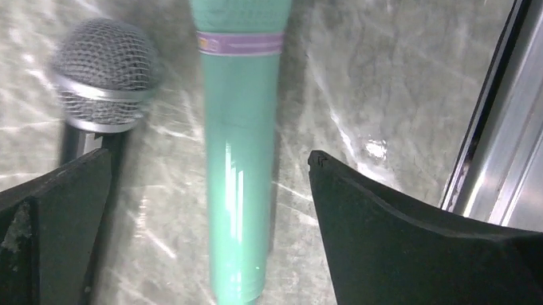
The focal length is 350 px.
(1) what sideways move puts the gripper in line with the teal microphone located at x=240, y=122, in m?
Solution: right by 0.014 m
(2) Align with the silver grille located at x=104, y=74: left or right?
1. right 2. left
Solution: 2
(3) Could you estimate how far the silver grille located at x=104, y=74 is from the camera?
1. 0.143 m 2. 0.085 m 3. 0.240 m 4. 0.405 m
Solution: 1
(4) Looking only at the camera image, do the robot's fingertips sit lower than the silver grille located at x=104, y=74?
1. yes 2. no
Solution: 1
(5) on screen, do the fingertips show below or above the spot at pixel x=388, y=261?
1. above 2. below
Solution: 1
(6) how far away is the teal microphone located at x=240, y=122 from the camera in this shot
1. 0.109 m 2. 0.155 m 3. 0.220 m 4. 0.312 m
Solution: 2
